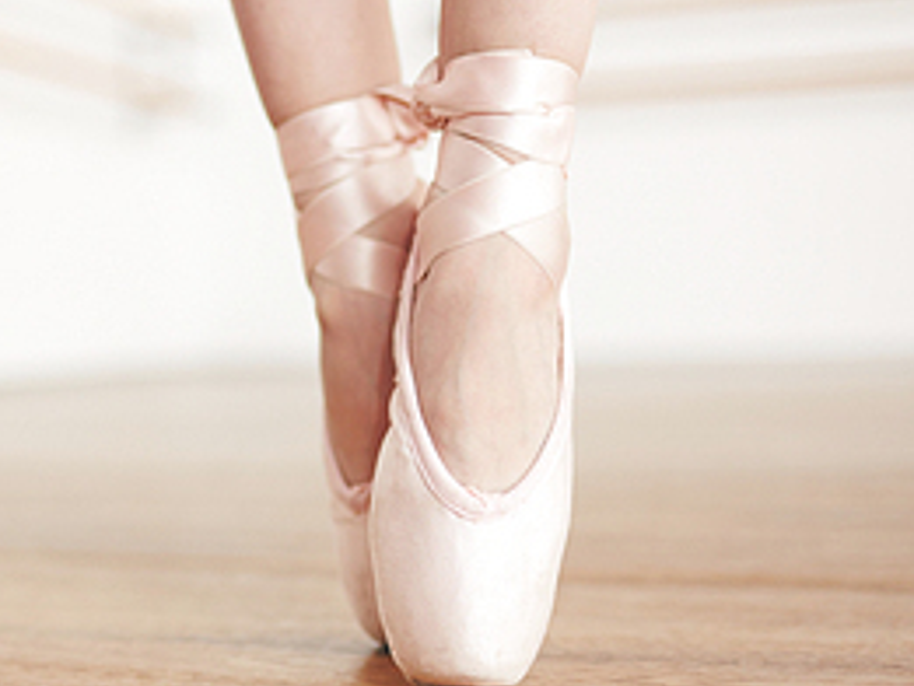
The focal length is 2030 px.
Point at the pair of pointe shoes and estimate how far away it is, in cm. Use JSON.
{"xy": [414, 505], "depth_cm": 85.3}
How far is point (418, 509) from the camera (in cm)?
85.1
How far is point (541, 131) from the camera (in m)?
0.88
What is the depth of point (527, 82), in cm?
87.5
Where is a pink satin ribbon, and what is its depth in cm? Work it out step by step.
Location: (499, 155)
Endpoints: (495, 232), (502, 50)
Span in pixels = √((502 − 495)² + (232 − 50)²) = 182 px
True span ≈ 7.9 cm
Depth = focal length × true span / span in pixels = 2030 × 7.9 / 182 = 88.1 cm
